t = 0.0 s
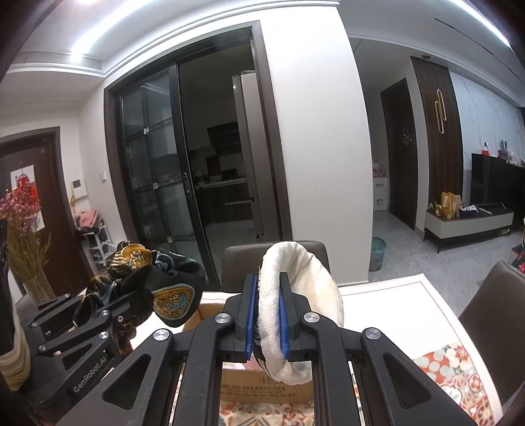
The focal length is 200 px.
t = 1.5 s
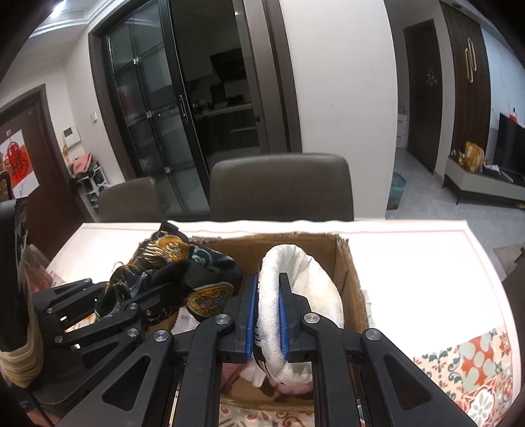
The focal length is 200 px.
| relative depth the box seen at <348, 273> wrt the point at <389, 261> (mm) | -158 |
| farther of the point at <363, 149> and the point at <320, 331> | point at <363, 149> |
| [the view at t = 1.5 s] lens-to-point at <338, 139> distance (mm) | 1037 |
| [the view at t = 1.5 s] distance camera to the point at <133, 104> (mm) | 1146 |
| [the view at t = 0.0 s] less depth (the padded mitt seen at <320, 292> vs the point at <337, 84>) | padded mitt seen at <320, 292> |
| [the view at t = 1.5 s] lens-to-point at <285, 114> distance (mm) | 1052 |
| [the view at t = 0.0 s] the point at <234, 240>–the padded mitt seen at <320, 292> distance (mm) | 2801 |
